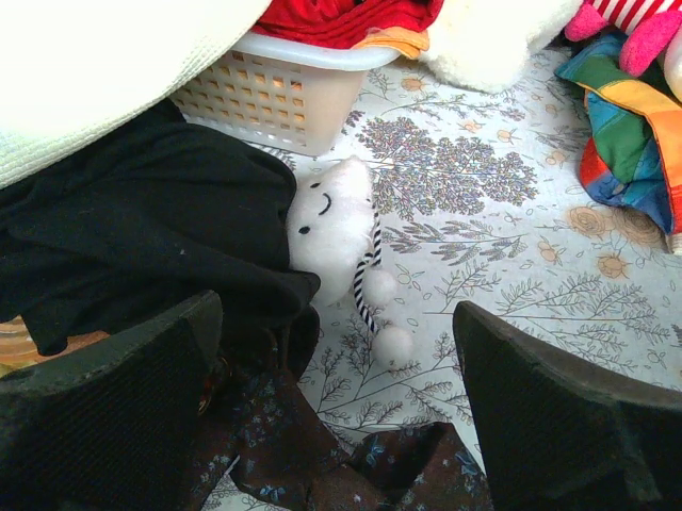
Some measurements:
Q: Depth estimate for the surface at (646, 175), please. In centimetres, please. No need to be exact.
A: Estimated at 30 cm.
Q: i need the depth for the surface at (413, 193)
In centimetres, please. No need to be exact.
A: Close to 32 cm.
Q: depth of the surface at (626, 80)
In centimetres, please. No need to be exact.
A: 33 cm or so.
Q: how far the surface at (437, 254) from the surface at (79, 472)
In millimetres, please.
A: Approximately 253 mm.
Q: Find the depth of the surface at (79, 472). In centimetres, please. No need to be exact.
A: About 7 cm.
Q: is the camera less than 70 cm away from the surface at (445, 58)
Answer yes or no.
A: yes
